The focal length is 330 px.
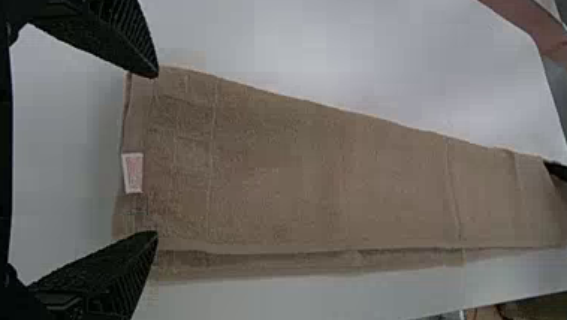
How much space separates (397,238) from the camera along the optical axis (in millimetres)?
365

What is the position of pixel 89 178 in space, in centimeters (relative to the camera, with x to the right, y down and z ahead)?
(-13.9, 1.3, 23.0)

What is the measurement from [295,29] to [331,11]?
7.9 centimetres

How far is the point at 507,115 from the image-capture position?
2.058ft

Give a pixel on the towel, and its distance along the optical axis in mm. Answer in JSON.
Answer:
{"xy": [302, 178], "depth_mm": 316}

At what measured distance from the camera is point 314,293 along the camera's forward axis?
303mm

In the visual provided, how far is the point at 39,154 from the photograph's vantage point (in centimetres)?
21.9

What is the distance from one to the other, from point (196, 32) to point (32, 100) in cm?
14.9

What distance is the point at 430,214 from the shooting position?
1.327ft

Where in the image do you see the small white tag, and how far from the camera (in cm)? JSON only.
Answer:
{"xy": [133, 172], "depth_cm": 24.1}

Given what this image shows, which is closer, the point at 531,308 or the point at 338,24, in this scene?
the point at 338,24

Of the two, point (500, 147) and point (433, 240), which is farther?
point (500, 147)

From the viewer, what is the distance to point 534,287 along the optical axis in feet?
1.668

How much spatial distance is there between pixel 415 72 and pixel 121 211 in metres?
0.445

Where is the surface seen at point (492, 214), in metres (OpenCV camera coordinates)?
(0.316, 0.082, 0.484)

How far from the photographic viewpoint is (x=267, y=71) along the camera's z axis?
34.0 centimetres

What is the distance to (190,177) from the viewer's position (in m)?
0.256

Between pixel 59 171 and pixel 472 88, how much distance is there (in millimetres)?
624

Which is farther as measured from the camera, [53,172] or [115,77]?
[115,77]
